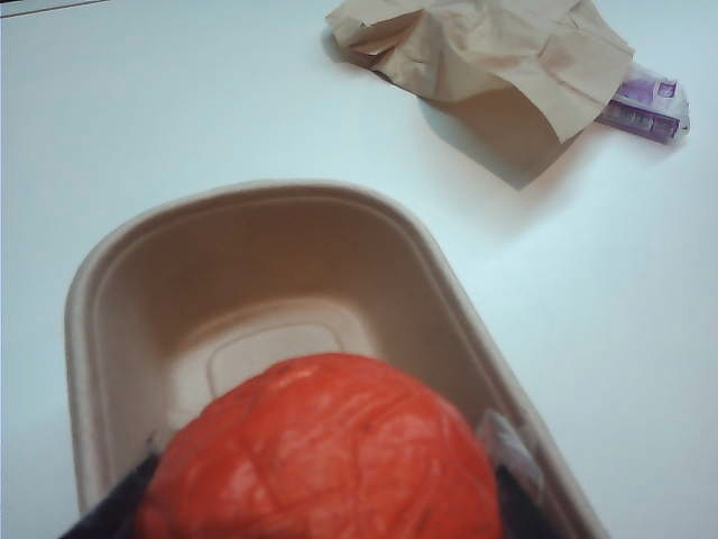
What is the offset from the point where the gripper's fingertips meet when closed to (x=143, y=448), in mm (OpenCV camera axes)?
(-53, 11, 47)

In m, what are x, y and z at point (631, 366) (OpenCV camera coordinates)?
(0.109, 0.040, 0.212)

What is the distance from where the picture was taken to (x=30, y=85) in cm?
26.8

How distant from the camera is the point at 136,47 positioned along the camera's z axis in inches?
11.84

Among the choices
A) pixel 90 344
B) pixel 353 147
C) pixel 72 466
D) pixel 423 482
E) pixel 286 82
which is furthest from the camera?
pixel 286 82

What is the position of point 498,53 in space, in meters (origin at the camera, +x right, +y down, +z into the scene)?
(0.077, -0.129, 0.304)

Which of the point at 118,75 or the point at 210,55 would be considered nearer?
the point at 118,75

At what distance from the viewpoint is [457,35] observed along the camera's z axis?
31.3 cm

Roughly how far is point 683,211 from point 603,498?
173 mm

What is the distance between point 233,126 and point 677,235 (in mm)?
238

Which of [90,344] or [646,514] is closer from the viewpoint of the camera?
[90,344]

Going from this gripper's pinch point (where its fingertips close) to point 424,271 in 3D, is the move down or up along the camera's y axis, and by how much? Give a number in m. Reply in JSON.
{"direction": "up", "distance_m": 0.038}

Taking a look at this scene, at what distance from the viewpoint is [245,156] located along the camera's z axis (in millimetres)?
258

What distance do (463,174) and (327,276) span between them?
111 millimetres

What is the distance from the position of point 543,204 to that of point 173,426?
202 millimetres

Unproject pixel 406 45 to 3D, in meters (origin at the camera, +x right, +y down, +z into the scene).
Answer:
(0.023, -0.137, 0.310)

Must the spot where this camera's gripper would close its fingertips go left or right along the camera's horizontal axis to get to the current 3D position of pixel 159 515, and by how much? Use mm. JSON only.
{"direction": "left", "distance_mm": 23}

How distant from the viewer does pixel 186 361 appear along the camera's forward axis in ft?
0.600

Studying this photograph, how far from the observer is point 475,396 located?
0.504 ft

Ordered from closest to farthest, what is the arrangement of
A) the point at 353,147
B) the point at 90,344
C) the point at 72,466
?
the point at 90,344
the point at 72,466
the point at 353,147

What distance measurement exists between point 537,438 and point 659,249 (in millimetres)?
166

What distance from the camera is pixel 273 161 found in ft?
0.847

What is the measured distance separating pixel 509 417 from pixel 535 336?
0.263 ft

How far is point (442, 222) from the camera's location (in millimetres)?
248

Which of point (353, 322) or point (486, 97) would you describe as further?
point (486, 97)

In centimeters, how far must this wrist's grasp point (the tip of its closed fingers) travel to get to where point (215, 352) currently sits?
10.4

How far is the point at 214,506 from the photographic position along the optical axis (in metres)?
0.075
